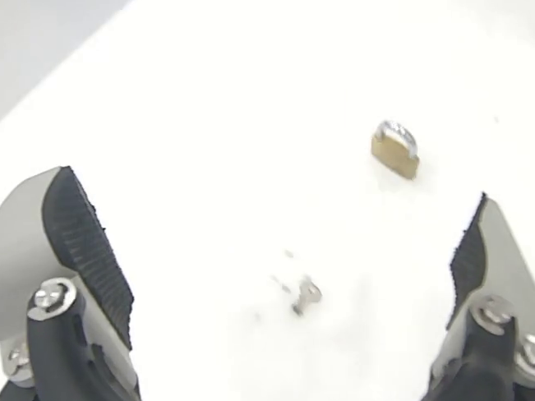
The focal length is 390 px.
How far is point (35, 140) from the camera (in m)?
0.423
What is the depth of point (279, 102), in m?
0.393
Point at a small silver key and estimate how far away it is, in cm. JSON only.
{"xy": [310, 293], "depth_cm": 31.6}
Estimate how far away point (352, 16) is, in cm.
42.0
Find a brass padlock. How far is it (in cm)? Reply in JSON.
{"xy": [394, 145], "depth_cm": 31.8}
